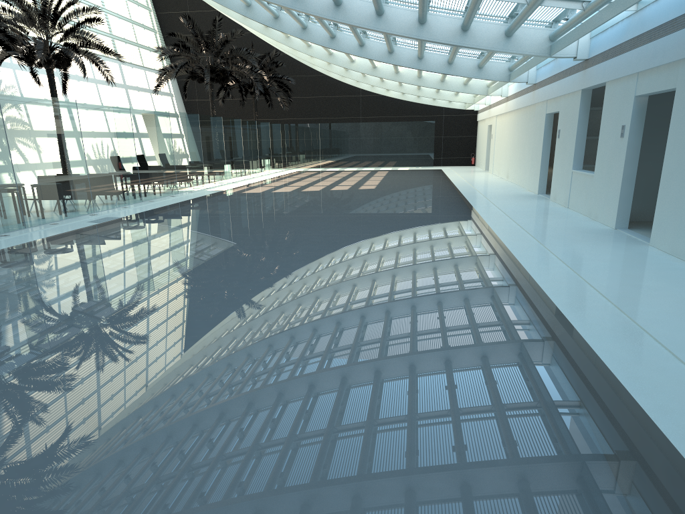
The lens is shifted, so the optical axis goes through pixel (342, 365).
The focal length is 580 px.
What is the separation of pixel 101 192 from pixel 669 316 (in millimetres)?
14096

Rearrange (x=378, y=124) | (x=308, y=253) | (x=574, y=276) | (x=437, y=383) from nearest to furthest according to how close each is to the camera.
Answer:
(x=437, y=383) → (x=574, y=276) → (x=308, y=253) → (x=378, y=124)

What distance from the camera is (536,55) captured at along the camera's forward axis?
42.5 feet

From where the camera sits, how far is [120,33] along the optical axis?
1211 inches

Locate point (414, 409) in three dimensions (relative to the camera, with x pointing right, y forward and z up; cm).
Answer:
(48, 386, -29)

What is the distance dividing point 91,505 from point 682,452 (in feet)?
10.4

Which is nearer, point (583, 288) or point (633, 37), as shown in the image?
point (583, 288)

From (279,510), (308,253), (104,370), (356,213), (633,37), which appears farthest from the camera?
(356,213)

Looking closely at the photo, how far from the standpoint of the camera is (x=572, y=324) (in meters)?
5.55

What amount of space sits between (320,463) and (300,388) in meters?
1.07

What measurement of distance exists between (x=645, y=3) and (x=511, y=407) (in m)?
9.25

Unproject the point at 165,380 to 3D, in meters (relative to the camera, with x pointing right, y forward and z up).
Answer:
(-1.34, 4.41, -0.11)

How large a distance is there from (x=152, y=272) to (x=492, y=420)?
19.4 feet

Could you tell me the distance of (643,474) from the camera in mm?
3074

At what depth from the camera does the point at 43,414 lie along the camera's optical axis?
153 inches

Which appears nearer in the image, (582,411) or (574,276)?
(582,411)

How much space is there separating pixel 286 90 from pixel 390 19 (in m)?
23.2

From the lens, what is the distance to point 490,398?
400 centimetres

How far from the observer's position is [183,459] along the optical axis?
10.8ft

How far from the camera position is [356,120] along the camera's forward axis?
3682 centimetres

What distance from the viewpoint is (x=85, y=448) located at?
11.3 ft

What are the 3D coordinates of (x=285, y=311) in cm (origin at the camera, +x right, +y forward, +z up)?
(-59, 614, 57)
